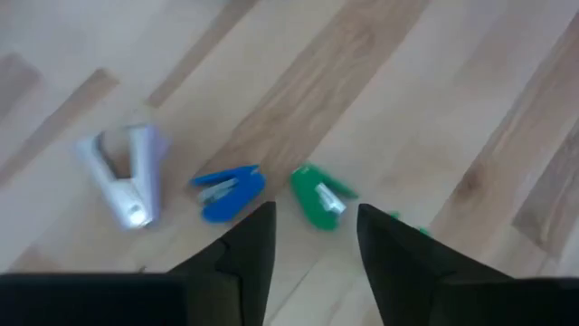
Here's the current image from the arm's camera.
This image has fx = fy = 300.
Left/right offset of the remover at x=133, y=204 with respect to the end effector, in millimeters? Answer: 97 millimeters to the left.
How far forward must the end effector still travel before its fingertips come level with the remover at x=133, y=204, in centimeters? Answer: 4.7 centimeters.
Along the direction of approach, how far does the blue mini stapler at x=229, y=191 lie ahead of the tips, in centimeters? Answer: 5.0 centimeters.
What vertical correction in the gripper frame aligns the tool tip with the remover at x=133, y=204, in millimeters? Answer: 21 millimeters down.
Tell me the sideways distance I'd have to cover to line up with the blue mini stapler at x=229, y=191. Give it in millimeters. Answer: 44 millimeters to the left.
